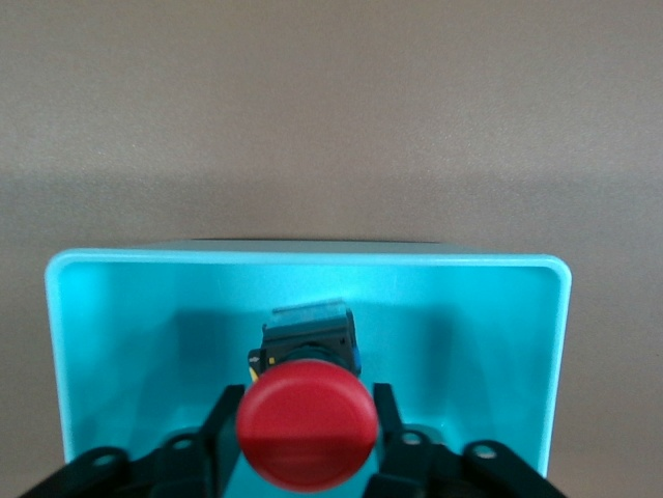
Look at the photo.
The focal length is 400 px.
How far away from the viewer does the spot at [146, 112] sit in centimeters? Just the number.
16.7
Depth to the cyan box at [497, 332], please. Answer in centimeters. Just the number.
14.9
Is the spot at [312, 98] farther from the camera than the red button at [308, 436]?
yes
